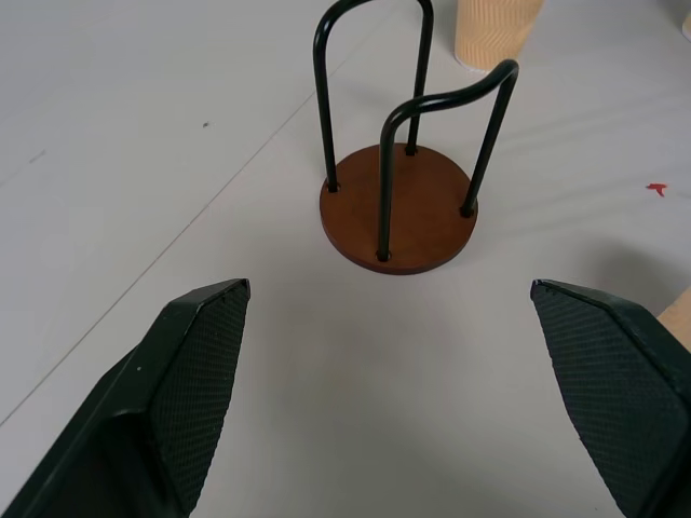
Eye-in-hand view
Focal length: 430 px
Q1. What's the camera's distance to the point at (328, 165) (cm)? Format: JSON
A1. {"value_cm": 27.5}

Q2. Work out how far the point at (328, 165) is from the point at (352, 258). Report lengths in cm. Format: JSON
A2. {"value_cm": 6.2}

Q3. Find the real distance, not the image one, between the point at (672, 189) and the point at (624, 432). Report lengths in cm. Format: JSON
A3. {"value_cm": 28.8}

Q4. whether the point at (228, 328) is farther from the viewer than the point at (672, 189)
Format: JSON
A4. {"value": false}

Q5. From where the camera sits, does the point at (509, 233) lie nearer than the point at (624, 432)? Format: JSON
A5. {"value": false}

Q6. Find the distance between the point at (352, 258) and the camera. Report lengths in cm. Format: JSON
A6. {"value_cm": 27.3}

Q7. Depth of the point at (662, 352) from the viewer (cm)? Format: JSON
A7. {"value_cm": 6.6}

